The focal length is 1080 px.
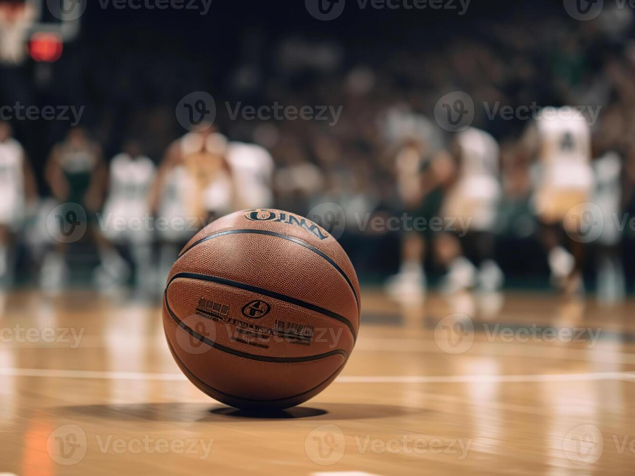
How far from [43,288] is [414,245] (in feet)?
16.3

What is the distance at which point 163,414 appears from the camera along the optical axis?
413cm

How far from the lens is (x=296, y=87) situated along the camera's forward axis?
2242 centimetres

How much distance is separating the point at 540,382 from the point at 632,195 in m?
11.3

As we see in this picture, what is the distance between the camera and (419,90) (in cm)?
2082

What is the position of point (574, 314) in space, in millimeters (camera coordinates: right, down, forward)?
(2426, 718, 10227)

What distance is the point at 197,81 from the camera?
22.9 meters

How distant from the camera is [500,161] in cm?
1751

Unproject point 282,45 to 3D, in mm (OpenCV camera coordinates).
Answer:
(-735, -4037, 22646)

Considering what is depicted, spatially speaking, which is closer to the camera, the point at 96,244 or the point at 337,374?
the point at 337,374

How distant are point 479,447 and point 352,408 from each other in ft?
3.24

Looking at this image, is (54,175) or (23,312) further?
(54,175)

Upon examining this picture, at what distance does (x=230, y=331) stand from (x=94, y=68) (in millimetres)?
19106

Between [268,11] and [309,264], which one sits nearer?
[309,264]

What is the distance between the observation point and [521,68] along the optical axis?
60.6ft

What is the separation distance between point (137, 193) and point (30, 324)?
8629 mm

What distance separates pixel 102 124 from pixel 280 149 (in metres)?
3.62

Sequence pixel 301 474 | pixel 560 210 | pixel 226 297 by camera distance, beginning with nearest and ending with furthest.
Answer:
pixel 301 474, pixel 226 297, pixel 560 210

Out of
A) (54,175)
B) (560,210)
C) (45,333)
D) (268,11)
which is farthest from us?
(268,11)

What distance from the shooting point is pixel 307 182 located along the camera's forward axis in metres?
20.3

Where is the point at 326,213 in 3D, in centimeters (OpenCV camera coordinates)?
(16, -43, 1926)

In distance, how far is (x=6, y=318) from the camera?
877 centimetres

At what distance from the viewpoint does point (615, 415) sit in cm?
437
